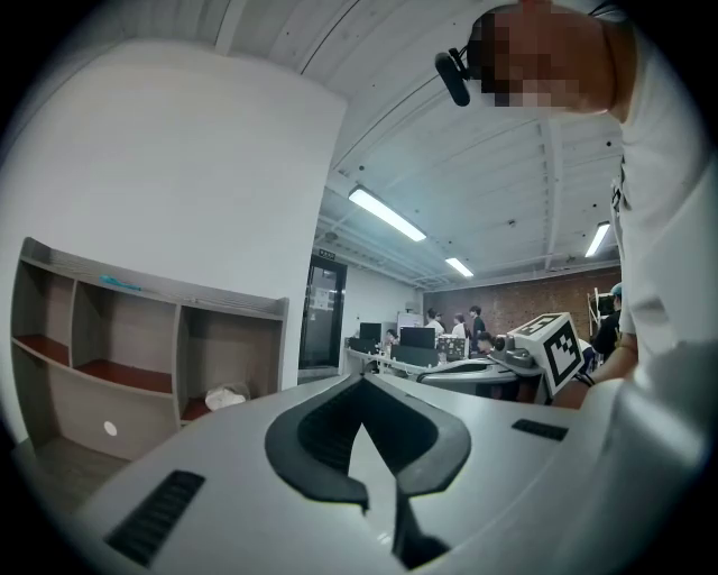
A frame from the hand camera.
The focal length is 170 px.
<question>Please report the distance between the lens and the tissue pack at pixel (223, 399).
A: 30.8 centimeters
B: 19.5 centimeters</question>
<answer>A</answer>
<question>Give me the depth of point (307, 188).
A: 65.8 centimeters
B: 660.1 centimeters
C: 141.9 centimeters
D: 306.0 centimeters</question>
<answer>A</answer>
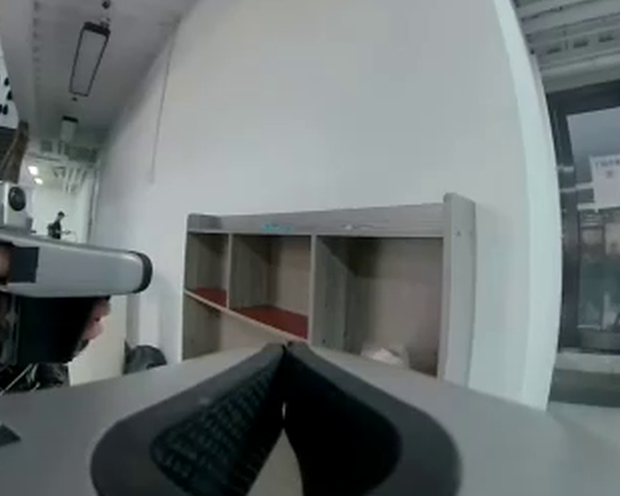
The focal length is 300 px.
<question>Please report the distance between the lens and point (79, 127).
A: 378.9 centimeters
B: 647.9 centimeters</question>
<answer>A</answer>
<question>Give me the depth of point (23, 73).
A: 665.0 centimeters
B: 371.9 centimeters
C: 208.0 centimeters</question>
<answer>C</answer>
